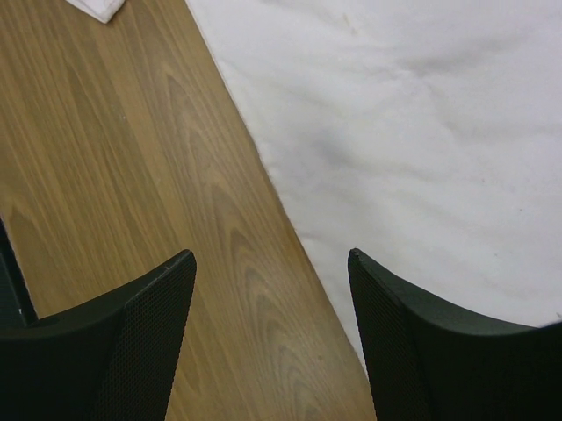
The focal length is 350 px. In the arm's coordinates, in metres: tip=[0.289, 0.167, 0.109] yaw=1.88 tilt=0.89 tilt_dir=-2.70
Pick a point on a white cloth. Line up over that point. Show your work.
White cloth: at (402, 118)
Going straight down, the gripper lands at: (297, 241)
Gap right in the image ≈ 0.072 m
Gap up in the image ≈ 0.081 m
Image right, in the arm's axes = (cos(yaw), sin(yaw)) = (cos(1.88), sin(1.88)) = (-0.304, 0.953)
Image up, in the arm's axes = (-sin(yaw), cos(yaw)) = (-0.953, -0.304)
Move = gap right · image right + gap up · image up = 0.072 · (-0.304, 0.953) + 0.081 · (-0.953, -0.304) = (-0.099, 0.044) m
Goal = tip + move = (0.289, 0.167) + (-0.099, 0.044) = (0.190, 0.211) m
Length of the move = √((-0.099)² + 0.044²) = 0.108 m
Lined up before the move (within 0.02 m)? 0.108 ≥ 0.02, so no
